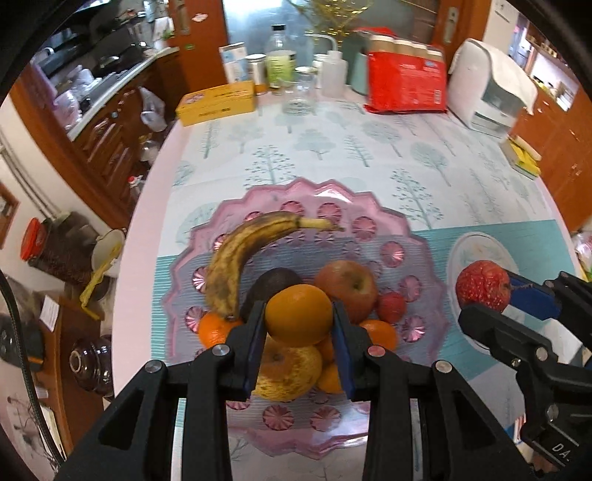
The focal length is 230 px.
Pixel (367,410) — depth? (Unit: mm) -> 161 mm
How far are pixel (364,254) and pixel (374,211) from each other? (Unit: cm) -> 5.0 cm
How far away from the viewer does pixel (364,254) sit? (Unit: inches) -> 10.0 in
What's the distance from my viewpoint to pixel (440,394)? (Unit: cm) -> 5.1 cm
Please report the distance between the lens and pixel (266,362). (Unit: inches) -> 6.4 in
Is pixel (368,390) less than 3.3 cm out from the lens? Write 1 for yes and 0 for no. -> 0
